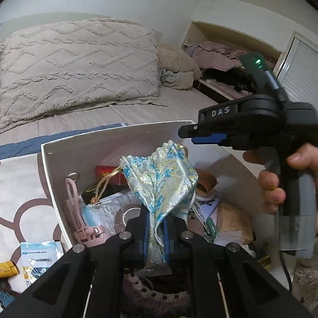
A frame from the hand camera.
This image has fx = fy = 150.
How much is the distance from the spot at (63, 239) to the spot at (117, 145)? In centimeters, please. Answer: around 15.6 cm
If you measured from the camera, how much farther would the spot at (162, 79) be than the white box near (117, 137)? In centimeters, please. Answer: around 62.1 cm
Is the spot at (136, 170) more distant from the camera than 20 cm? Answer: no
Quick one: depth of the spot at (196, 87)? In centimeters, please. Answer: around 107.7 cm
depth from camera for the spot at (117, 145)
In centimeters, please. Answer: around 20.4 cm
